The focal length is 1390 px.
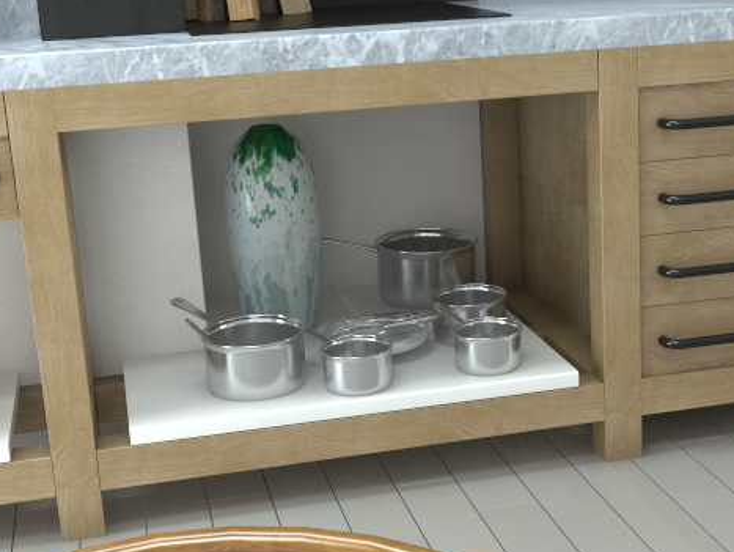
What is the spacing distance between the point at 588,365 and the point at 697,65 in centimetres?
71

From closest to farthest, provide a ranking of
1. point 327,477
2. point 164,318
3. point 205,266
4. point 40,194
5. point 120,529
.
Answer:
point 40,194 → point 120,529 → point 327,477 → point 164,318 → point 205,266

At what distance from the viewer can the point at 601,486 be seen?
2902 mm

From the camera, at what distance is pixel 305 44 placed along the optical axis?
2700 mm

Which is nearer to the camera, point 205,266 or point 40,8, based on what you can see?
point 40,8

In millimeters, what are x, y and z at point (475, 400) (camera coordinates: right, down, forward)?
(230, 263, 2940)

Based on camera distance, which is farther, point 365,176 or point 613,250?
point 365,176

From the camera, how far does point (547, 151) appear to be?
3.49 meters

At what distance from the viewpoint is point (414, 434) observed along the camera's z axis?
293 centimetres

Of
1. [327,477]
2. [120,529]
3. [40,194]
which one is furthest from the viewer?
[327,477]

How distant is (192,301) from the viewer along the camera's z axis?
3289 mm

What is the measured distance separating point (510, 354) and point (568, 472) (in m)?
0.29

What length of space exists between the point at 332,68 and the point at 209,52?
0.77 feet

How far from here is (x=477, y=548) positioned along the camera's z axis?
2.66m

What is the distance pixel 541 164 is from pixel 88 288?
45.9 inches

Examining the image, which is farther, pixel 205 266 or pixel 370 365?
pixel 205 266

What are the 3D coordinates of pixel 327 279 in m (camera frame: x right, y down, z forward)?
(-0.10, 0.01, 3.80)

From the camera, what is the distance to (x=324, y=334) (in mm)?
3191

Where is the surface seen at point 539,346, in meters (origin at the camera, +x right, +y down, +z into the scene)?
(0.40, 0.16, 3.16)

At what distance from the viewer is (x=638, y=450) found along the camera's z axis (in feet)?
9.97

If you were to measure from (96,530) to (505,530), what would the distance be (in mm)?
821

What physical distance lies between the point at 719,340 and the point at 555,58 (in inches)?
28.0

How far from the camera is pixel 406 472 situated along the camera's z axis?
3.06 metres
